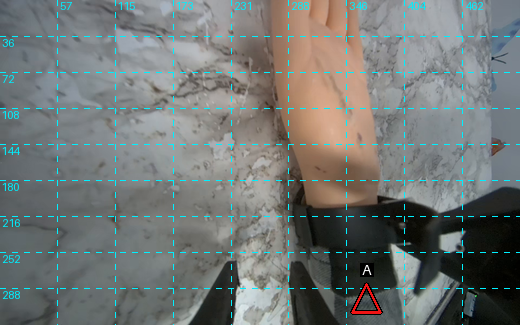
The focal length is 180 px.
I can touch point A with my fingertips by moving 54 millimetres right, 11 millimetres down and 7 millimetres back.
